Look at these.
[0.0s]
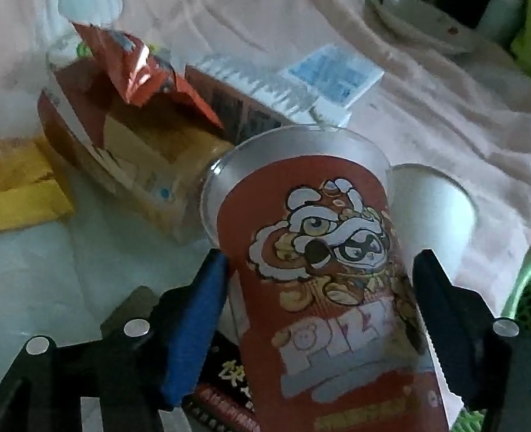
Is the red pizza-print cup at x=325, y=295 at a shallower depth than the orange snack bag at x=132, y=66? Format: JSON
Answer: {"estimate": true}
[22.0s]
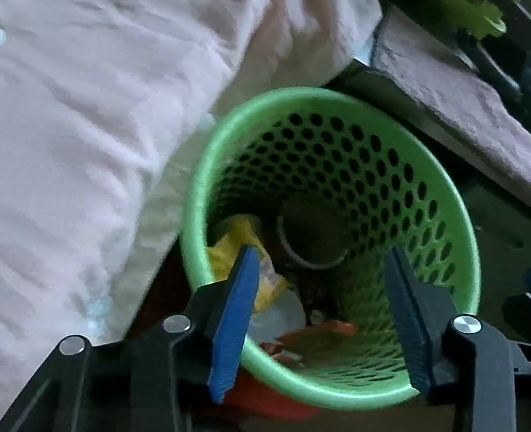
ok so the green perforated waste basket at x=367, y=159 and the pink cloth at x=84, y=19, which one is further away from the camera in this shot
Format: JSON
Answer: {"estimate": "green perforated waste basket"}
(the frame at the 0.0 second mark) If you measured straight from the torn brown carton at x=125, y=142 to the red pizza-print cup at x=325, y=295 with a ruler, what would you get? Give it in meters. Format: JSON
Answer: {"estimate_m": 0.142}
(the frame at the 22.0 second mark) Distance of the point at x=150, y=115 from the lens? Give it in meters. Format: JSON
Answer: {"estimate_m": 0.199}
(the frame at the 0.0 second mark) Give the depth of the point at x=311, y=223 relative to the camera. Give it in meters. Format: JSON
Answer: {"estimate_m": 0.110}
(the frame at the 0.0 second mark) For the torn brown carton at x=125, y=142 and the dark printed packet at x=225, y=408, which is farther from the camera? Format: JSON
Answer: {"estimate": "torn brown carton"}
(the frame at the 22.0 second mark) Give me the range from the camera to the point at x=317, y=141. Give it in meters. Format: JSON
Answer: {"estimate_m": 0.361}
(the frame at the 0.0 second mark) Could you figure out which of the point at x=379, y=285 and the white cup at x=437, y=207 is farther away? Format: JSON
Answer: {"estimate": "white cup at x=437, y=207"}
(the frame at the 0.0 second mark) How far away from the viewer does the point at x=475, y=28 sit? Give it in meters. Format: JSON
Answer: {"estimate_m": 0.521}
